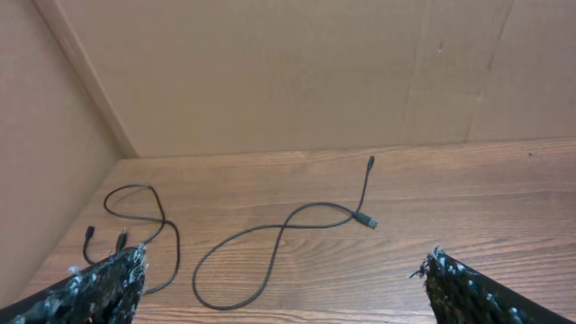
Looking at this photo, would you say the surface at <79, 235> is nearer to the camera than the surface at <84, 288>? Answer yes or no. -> No.
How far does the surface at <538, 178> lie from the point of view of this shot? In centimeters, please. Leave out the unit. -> 56.8
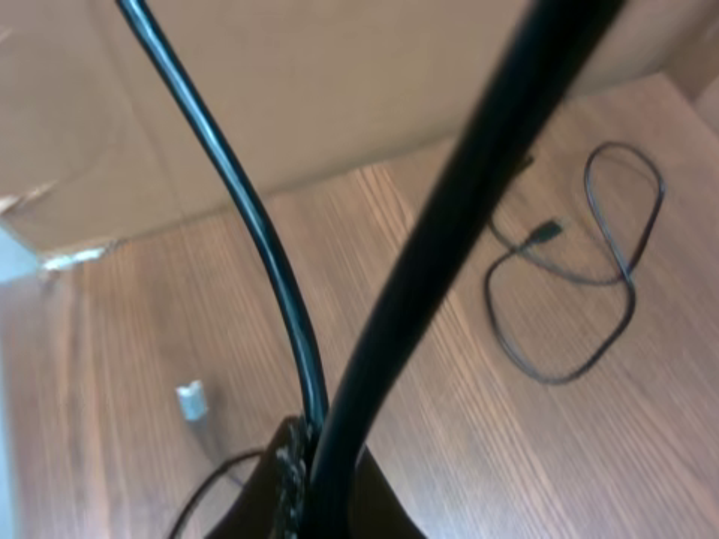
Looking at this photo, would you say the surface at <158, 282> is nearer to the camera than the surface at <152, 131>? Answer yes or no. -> No.
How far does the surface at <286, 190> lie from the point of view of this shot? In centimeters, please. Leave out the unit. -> 52.2
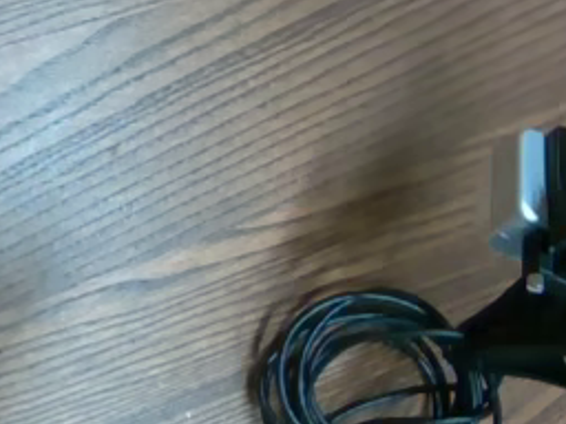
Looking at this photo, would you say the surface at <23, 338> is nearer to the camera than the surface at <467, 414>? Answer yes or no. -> Yes.
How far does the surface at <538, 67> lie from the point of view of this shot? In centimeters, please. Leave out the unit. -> 46.9
